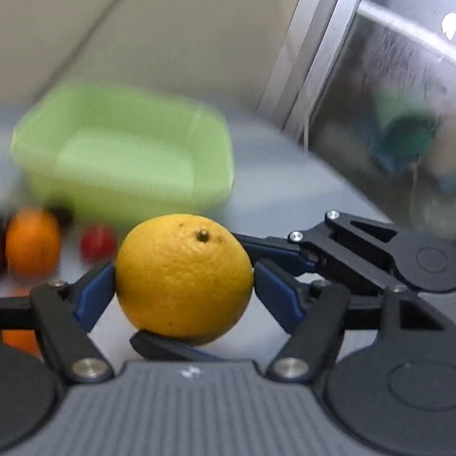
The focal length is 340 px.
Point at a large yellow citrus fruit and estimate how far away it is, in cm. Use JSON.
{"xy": [184, 279], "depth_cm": 12.1}
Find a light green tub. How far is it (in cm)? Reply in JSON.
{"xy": [126, 160], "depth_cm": 34.3}
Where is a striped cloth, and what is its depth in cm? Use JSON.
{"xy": [273, 165], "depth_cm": 41.9}
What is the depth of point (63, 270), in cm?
21.4
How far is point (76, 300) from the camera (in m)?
0.096
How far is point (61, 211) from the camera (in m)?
0.232
